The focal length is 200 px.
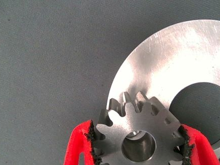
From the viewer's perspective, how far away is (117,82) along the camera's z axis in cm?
13.3

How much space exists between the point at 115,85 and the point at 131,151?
51 millimetres

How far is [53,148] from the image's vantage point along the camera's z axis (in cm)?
14.6

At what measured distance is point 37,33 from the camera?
0.14m

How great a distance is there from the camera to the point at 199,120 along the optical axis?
0.14 metres

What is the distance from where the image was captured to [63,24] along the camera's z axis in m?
0.14

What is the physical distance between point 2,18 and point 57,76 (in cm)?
5.6

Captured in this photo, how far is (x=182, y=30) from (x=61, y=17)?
8.5 centimetres

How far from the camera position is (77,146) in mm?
82

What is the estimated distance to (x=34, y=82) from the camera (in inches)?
5.62

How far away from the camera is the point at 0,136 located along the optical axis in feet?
0.48

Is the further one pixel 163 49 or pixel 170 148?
pixel 163 49

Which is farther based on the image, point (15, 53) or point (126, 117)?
point (15, 53)

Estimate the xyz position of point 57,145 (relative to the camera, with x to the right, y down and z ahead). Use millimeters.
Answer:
(-38, 46, 146)

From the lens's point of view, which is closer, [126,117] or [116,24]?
[126,117]

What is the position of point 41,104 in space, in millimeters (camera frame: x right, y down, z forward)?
(-50, 16, 144)

